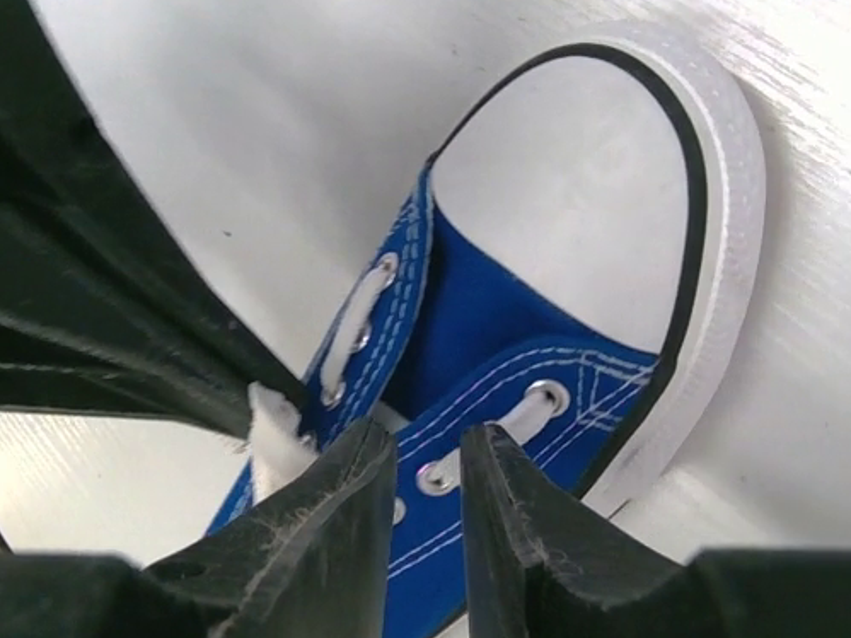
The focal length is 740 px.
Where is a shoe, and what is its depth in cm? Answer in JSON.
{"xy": [541, 316], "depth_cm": 15.9}
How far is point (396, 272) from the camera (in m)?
0.17
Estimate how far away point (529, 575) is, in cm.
7.4
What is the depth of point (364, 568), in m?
0.12
